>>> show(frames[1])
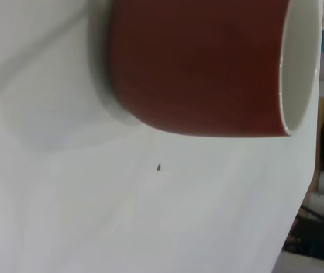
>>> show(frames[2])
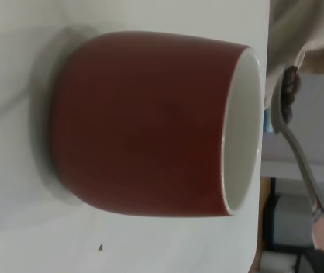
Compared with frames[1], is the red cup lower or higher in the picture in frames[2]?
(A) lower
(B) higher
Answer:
A
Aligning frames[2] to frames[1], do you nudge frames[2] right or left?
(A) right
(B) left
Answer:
A
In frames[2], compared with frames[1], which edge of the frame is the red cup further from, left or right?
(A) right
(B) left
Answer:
A
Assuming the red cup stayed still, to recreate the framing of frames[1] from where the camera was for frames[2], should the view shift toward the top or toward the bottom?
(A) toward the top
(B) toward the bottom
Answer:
B
